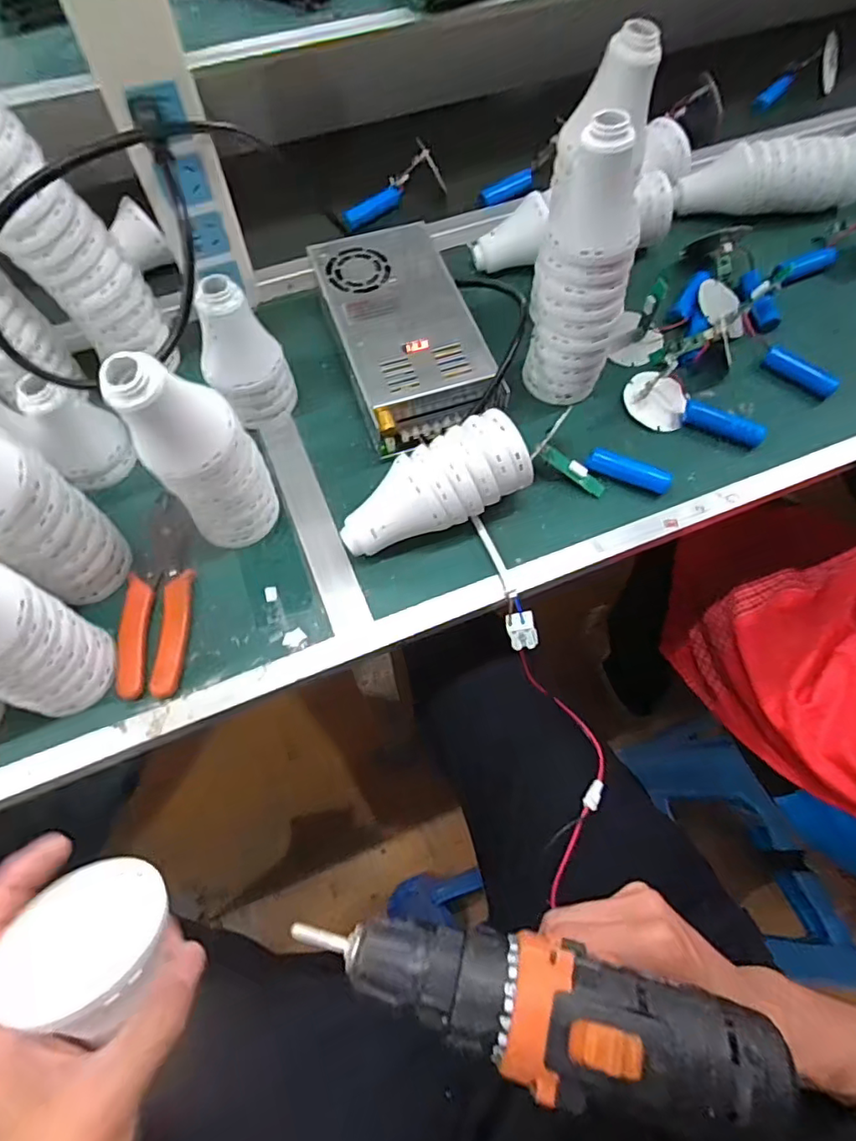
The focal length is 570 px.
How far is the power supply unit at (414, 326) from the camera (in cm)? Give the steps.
Opposite edges: (366, 233), (439, 434)
Physical size across the view ≈ 19.4 cm
Size in the image = √((439 − 366)² + (434 − 233)²) = 214 px
Distance from the camera = focal length × physical size / size in the image = 570 × 19.4 / 214 = 51.7 cm
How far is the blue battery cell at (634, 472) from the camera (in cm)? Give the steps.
Opposite edges: (586, 457), (671, 486)
Physical size across the view ≈ 7.5 cm
Size in the image = √((671 − 586)² + (486 − 457)²) = 90 px
Distance from the camera = focal length × physical size / size in the image = 570 × 7.5 / 90 = 47.5 cm
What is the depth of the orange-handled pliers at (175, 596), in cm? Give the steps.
Opposite edges: (166, 493), (142, 697)
Physical size across the view ≈ 15.7 cm
Size in the image = √((166 − 142)² + (697 − 493)²) = 205 px
Distance from the camera = focal length × physical size / size in the image = 570 × 15.7 / 205 = 43.7 cm
